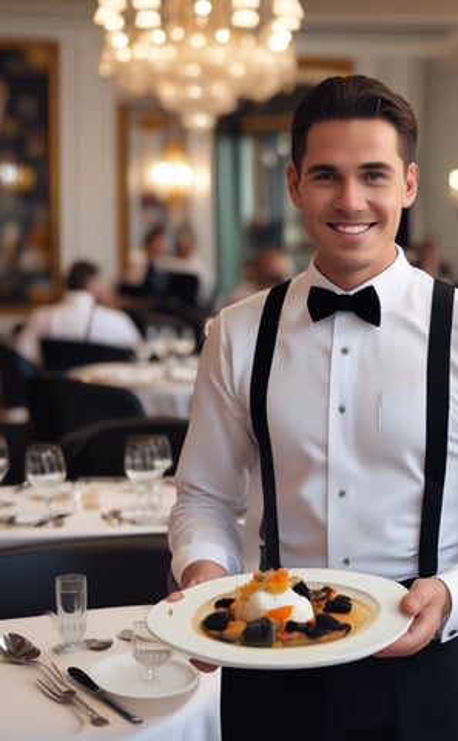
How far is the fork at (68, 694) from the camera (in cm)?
211.3
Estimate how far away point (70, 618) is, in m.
2.31
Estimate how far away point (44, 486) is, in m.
3.61
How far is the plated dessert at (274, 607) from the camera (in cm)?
167.6
